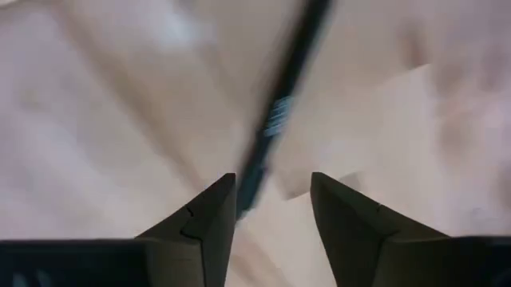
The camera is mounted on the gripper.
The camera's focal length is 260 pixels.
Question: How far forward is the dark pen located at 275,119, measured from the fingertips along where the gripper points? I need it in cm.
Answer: 1.7 centimeters

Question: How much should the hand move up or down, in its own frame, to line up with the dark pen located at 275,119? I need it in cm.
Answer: up 2.4 centimeters

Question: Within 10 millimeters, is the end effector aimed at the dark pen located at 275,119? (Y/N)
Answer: N

